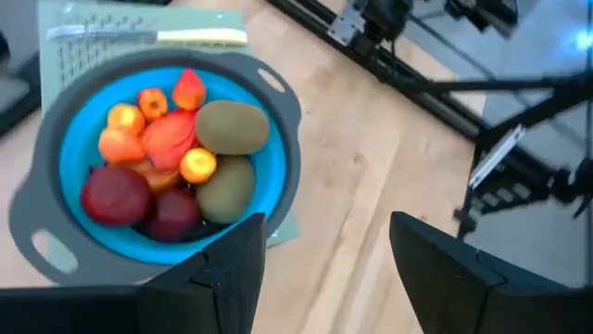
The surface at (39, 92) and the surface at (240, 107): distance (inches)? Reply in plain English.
Straight-line distance, the surface at (39, 92) to the surface at (240, 107): 14.5 in.

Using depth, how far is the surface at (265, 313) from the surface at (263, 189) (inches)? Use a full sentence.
The straight-line distance between the surface at (265, 313) and the surface at (263, 189) is 9.5 in.

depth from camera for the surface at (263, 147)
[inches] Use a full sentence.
From the viewpoint of this photo, the surface at (263, 147) is 12.1 in away.

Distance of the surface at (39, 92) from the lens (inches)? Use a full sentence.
The distance from the camera to the surface at (39, 92) is 17.0 in.

